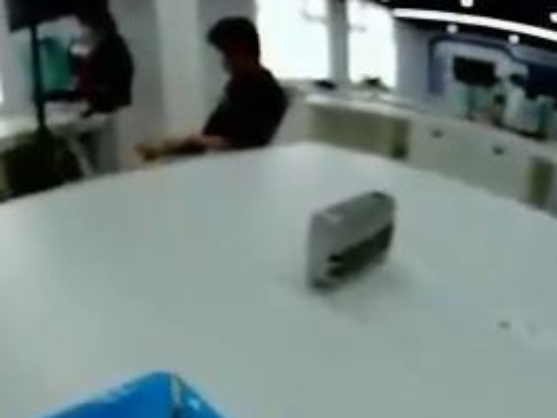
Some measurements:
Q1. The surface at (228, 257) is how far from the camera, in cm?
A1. 44.5 centimeters

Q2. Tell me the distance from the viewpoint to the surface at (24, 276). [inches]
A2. 15.3 inches

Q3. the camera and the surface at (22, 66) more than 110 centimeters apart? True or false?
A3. true

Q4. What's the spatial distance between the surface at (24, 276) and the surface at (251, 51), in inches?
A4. 66.0 inches

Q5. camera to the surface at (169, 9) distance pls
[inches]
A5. 151.7 inches

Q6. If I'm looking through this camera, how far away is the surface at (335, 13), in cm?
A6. 596.9 centimeters

